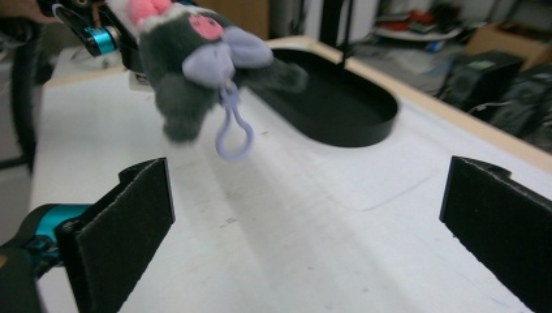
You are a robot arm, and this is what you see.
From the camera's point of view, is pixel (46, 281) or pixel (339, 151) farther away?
Pixel (339, 151).
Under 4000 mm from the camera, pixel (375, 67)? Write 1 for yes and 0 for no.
1
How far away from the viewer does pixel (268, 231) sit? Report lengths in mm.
255 mm.
